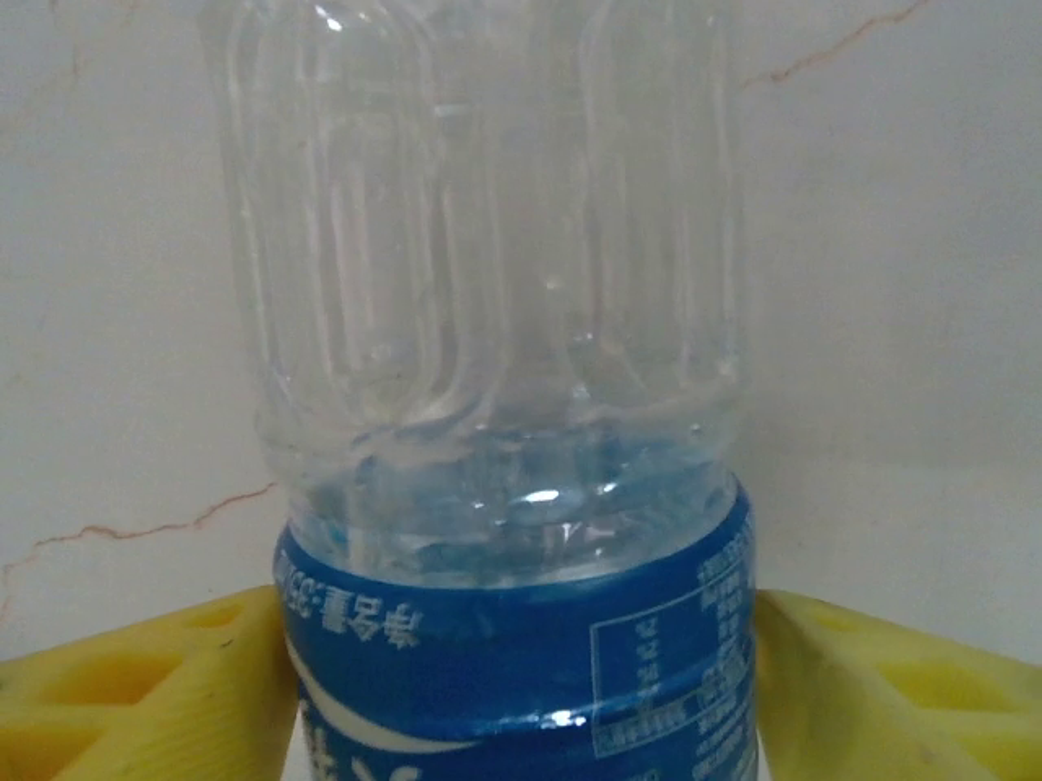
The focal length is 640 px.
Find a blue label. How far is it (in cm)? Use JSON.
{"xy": [612, 676], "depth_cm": 6.8}
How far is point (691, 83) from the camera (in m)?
0.106
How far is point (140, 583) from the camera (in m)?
0.136
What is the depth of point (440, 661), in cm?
6.7
